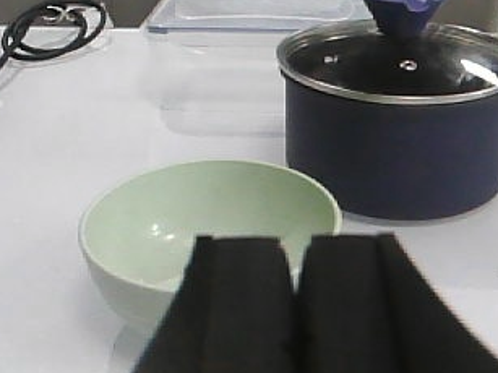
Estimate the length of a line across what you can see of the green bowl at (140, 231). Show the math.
Physical size ≈ 13.6 cm
Edge pixels: (90, 273), (320, 186)
Apparent size = √((320 − 90)² + (273 − 186)²) = 246 px
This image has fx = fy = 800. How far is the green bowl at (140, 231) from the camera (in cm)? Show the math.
Depth = focal length × physical size / apparent size = 800 × 13.6 / 246 = 44.2 cm
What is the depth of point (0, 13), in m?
1.571
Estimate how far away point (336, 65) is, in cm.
54.4
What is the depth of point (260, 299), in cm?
9.7
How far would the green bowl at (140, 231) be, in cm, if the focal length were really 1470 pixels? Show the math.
Depth = focal length × physical size / apparent size = 1470 × 13.6 / 246 = 81.3 cm
